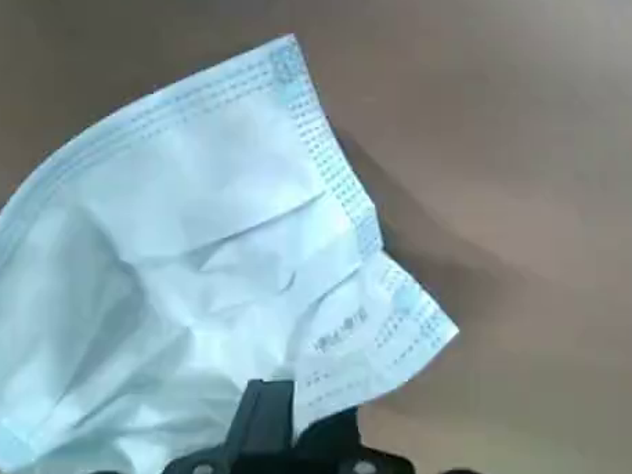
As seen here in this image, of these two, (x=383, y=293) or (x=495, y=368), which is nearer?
(x=383, y=293)

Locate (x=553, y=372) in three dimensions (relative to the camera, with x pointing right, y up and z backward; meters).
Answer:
(0.081, -0.046, -0.178)

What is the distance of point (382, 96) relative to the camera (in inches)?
5.49

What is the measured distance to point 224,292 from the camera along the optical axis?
16.4 centimetres

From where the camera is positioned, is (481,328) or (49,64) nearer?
(49,64)

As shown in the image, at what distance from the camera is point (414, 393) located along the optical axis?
19.6 cm

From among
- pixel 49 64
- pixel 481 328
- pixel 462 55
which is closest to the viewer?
pixel 462 55

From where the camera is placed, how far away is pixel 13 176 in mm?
176

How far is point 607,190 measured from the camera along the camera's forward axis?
14.1 centimetres

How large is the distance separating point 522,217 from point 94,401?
0.143 m

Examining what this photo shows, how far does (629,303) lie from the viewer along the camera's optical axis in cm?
15.8

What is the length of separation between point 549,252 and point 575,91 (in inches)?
1.87

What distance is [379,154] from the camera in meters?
0.148

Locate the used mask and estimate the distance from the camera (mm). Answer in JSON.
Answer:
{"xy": [186, 279], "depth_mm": 164}

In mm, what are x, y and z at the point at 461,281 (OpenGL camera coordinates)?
(45, -14, -166)

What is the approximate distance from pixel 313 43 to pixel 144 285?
8.7 cm

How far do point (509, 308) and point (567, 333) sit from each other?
2.1 cm

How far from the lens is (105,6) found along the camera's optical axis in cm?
14.1
